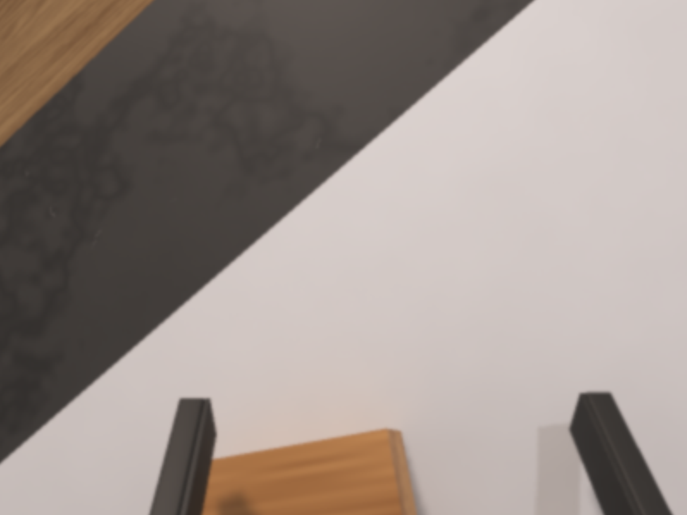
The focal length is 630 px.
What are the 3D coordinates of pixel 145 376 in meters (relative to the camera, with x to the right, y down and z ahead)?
(-0.055, 0.033, 0.170)

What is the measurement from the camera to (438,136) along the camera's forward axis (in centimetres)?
16.9

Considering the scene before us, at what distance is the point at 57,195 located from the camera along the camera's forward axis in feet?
0.65

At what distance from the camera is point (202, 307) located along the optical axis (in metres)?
0.17

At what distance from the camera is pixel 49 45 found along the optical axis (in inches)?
51.92

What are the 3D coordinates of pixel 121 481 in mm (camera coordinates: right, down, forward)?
(-59, 60, 163)

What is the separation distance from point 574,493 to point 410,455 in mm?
36

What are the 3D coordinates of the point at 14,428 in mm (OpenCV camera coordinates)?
(-96, 50, 179)

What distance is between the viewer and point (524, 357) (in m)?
0.15

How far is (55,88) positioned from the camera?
128.0 cm

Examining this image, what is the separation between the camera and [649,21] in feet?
0.54

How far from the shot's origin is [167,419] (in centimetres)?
16.5

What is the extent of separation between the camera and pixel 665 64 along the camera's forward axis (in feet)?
0.52
